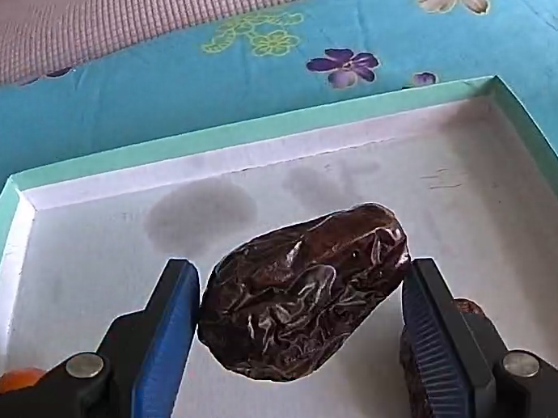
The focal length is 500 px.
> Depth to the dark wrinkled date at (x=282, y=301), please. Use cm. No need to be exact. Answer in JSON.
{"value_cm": 10}
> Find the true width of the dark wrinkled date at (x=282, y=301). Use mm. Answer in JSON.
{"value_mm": 32}
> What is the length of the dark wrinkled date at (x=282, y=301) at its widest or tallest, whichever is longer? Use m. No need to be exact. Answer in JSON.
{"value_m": 0.05}
